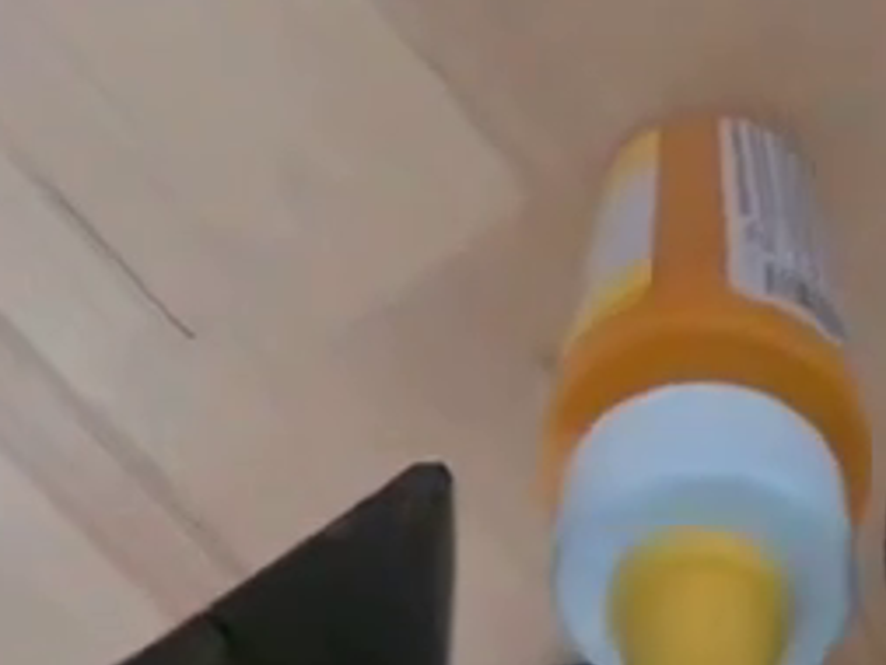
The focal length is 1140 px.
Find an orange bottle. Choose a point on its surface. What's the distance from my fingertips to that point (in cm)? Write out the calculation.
Where the fingertips would meet: pixel (696, 525), depth ≈ 10.9 cm
Orange bottle: pixel (705, 418), depth ≈ 10.2 cm
Ahead = object depth - fingertip depth = 10.2 - 10.9 = -0.7 cm
Right of the fingertips ≈ 0.0 cm
Down from the fingertips ≈ -1.1 cm
Straight-line distance = √(ahead² + right² + down²) = √((-0.7)² + 0.0² + (-1.1)²) = 1.3 cm
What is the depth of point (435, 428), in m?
0.208
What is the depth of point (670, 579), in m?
0.095
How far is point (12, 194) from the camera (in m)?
0.195
